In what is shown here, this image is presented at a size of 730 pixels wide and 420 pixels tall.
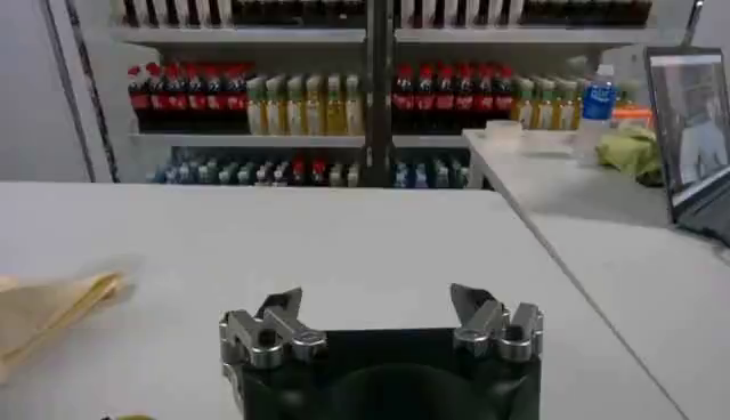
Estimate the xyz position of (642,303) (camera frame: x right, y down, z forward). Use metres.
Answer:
(0.276, 0.086, 0.377)

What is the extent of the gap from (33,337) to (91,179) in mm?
2222

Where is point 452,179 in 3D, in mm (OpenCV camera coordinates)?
(317, -144, 1447)

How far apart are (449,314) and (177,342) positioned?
0.24 m

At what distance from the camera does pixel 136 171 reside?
1.48 meters

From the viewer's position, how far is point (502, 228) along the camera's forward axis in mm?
533

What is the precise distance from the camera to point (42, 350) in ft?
1.02

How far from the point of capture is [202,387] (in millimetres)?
277

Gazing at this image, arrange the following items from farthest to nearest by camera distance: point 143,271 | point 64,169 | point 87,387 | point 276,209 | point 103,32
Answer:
point 64,169 > point 103,32 > point 276,209 > point 143,271 > point 87,387

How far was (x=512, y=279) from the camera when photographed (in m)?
0.41

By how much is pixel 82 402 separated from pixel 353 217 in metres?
0.37

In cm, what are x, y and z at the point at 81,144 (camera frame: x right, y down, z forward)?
(-156.8, -39.7, 203.5)

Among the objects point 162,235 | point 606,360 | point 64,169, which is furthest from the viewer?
point 64,169

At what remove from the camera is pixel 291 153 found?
1621mm

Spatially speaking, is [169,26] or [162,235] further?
[169,26]

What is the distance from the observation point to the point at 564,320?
0.35 meters

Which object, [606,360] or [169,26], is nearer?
[606,360]

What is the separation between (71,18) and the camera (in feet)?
3.85

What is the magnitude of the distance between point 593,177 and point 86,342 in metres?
0.85

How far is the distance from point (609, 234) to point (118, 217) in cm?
71.0

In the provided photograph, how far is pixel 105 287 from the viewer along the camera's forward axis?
375 mm

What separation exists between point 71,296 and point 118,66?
1.69 m

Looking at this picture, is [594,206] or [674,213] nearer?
[674,213]
